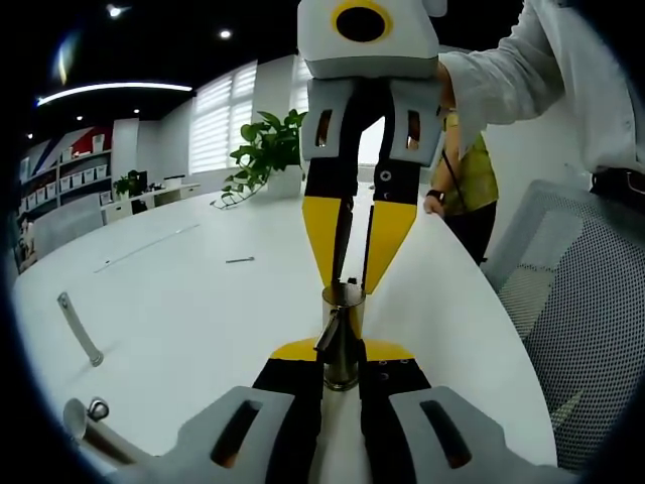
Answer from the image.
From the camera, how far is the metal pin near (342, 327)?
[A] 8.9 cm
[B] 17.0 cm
A
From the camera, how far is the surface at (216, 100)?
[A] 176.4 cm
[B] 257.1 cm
B
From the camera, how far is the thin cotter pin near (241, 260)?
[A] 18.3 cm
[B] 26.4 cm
B
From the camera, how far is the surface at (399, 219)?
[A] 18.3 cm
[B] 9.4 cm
B
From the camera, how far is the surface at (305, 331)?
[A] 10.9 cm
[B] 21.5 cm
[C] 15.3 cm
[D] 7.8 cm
C
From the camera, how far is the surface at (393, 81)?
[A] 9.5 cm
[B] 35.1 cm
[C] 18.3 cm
A
